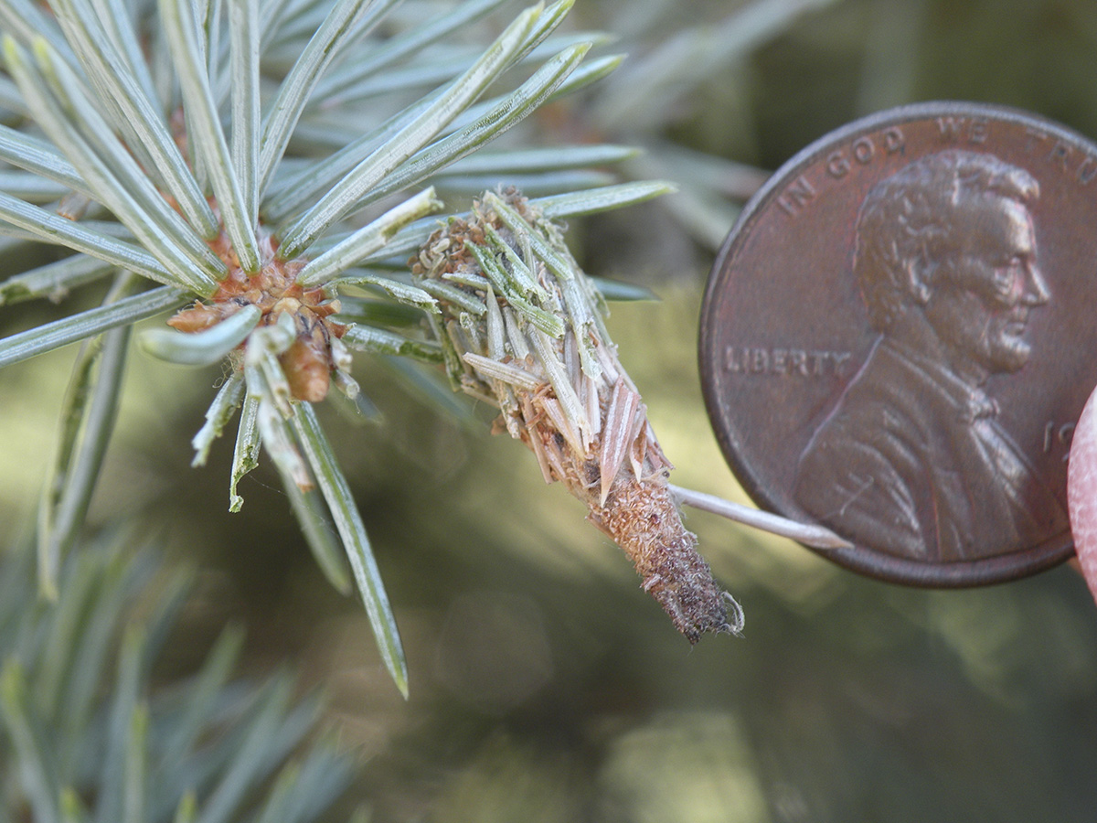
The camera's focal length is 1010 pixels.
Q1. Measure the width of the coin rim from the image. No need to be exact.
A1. 2 cm

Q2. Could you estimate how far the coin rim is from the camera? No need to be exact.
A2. 4 cm

